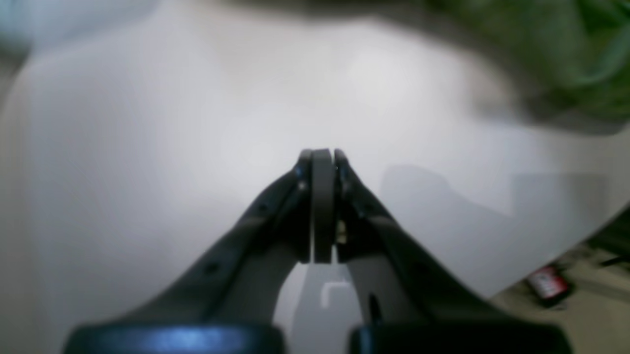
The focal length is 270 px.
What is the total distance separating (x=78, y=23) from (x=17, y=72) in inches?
3.42

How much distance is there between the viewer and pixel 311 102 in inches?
6.99

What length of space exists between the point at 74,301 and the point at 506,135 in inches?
14.09

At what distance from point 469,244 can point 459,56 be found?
0.370ft

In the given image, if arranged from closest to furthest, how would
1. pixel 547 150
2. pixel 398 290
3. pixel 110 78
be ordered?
pixel 398 290, pixel 547 150, pixel 110 78

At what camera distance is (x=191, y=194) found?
0.659ft

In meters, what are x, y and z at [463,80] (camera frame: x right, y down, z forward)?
(0.085, -0.059, 0.158)

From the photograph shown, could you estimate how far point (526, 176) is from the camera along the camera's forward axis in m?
0.155

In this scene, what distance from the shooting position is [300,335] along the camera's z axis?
0.184m

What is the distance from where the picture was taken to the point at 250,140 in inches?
7.41

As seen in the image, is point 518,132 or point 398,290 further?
point 518,132

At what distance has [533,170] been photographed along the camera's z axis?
0.154 metres

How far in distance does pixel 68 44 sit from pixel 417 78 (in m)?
0.290

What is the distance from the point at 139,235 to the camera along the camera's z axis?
0.212m

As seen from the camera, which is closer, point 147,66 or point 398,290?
point 398,290

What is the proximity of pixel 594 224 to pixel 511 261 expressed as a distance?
0.158 feet

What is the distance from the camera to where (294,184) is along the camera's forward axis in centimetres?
9.8

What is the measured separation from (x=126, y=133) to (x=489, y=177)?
26.5cm

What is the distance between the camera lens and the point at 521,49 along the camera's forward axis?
0.151 metres

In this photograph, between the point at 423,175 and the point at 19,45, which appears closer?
the point at 423,175

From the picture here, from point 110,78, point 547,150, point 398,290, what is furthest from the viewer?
point 110,78

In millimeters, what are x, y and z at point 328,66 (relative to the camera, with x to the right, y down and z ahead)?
(5, -75, 175)

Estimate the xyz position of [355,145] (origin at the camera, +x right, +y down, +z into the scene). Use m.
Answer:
(0.023, -0.022, 0.173)
